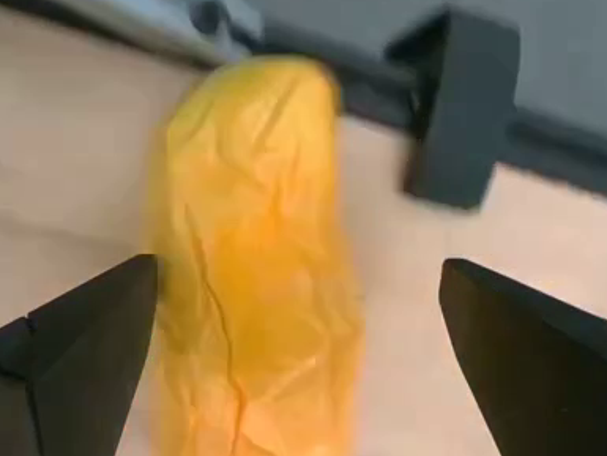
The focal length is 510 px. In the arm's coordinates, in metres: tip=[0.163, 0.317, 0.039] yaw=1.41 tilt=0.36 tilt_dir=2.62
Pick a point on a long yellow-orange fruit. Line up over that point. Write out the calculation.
Long yellow-orange fruit: at (257, 264)
Spot straight below the gripper: (308, 275)
Offset right in the image ≈ -0.011 m
Offset up in the image ≈ 0.002 m
Image right, in the arm's axes = (cos(yaw), sin(yaw)) = (cos(1.41), sin(1.41)) = (0.160, 0.987)
Image up, in the arm's axes = (-sin(yaw), cos(yaw)) = (-0.987, 0.160)
Move = offset right × image right + offset up × image up = -0.011 × (0.160, 0.987) + 0.002 × (-0.987, 0.160) = (-0.004, -0.011) m
Goal = tip + move = (0.163, 0.317) + (-0.004, -0.011) = (0.159, 0.306) m
Distance to move = √((-0.004)² + (-0.011)²) = 0.012 m
Already lined up (within 0.02 m)? 0.012 < 0.02, so yes
